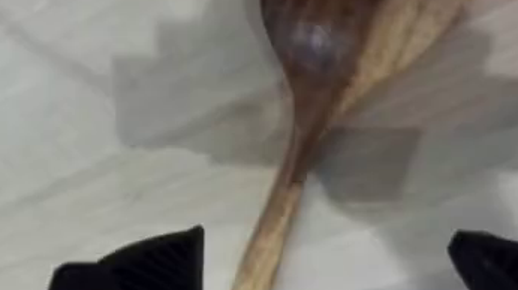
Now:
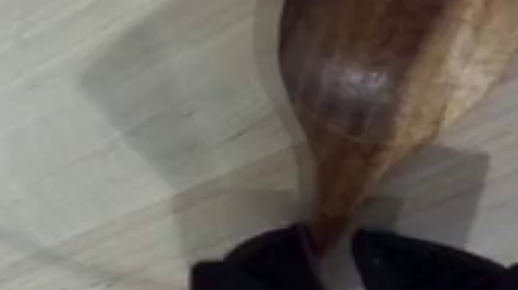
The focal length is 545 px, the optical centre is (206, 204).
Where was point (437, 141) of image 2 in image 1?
[405, 73]
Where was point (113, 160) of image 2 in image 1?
[132, 95]
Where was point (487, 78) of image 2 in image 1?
[441, 20]
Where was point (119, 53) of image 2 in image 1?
[132, 6]
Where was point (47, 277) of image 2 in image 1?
[85, 190]
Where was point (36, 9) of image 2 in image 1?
out of view
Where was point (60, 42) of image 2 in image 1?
out of view
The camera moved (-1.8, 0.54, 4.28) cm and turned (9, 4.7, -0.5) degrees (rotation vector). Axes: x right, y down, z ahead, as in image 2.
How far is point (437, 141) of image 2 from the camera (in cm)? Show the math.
Match in image 1: (405, 73)
Lens distortion: small
Without the rotation = (405, 73) rotated by (-9, -4.7, 0.5) degrees = (352, 165)
Parallax in x = 352 - 437 = -85 px
Pixels from centre = 352 - 206 = 146 px
Depth = (focal length · move right - pixels from centre · move ahead) / parallax = (545 · (-1.8) - 146 · 4.28) / (-85) = (-981 - 624.88) / (-85) = -1605.88 / (-85) = 18.9 cm
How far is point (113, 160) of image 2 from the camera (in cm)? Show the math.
Match in image 1: (132, 95)
Lens distortion: small
Without the rotation = (132, 95) rotated by (-9, -4.7, 0.5) degrees = (88, 180)
Parallax in x = 88 - 113 = -25 px
Pixels from centre = 88 - 206 = -118 px
Depth = (focal length · move right - pixels from centre · move ahead) / parallax = (545 · (-1.8) - (-118) · 4.28) / (-25) = (-981 - (-505.04)) / (-25) = -475.96 / (-25) = 19.0 cm
